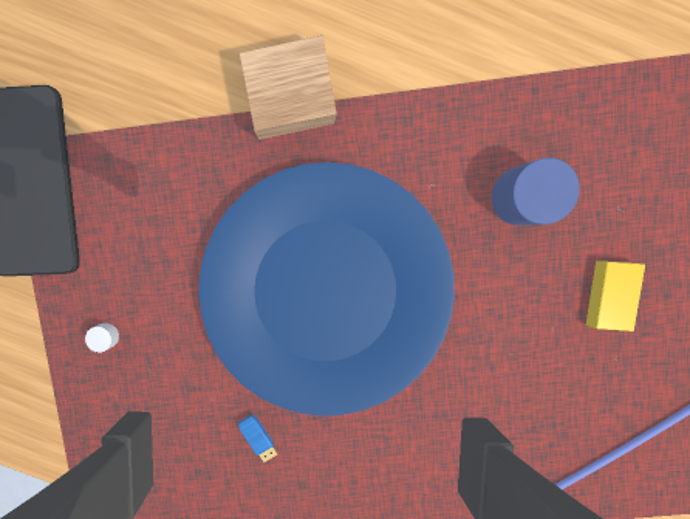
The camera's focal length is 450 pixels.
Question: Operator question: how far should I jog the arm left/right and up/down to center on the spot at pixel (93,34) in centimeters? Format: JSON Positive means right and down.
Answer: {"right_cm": -16.7, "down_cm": -21.5}

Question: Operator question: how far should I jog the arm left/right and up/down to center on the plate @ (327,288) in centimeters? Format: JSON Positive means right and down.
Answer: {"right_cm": 2.0, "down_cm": -1.3}

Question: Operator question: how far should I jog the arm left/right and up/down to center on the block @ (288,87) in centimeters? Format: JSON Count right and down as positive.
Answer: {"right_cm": -1.1, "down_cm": -16.3}

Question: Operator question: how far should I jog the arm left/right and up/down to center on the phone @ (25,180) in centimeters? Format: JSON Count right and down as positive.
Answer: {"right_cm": -22.6, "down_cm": -10.1}

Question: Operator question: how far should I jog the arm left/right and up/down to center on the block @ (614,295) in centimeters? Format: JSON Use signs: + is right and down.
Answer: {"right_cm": 24.6, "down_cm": -1.0}

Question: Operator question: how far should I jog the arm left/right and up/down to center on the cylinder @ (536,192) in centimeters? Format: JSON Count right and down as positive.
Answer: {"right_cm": 16.7, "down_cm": -8.7}

